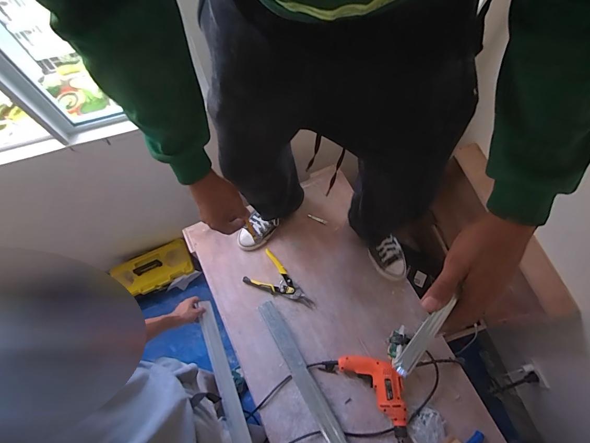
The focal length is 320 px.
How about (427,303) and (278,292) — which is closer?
(427,303)

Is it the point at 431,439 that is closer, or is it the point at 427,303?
the point at 427,303

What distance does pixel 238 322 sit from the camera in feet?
3.376

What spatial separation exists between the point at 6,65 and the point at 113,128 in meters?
0.279

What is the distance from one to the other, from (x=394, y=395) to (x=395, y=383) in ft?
0.098

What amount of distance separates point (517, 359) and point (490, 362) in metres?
0.187

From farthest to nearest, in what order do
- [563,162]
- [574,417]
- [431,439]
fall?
[574,417] → [431,439] → [563,162]

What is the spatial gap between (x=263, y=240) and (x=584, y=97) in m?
0.909

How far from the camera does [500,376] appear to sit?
1.437 meters

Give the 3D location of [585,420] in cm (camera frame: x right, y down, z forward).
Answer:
(98.9, 67.7, 110.6)

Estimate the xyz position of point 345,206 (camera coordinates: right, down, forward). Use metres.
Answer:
(0.181, -0.053, 1.155)

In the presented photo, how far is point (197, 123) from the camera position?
0.443 metres

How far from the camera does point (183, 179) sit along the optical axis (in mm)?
485

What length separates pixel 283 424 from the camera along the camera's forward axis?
91.0 cm

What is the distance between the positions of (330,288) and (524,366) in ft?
3.041

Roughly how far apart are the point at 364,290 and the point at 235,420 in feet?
1.751

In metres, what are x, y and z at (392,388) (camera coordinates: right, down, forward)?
(0.268, 0.459, 0.893)

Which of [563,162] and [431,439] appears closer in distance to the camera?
[563,162]

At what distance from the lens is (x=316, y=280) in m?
1.085

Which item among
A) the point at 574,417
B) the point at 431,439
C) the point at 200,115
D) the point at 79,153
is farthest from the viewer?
the point at 574,417

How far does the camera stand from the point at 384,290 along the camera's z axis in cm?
105.7

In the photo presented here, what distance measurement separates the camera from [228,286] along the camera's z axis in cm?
108.2

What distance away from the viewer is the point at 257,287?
105.9 centimetres
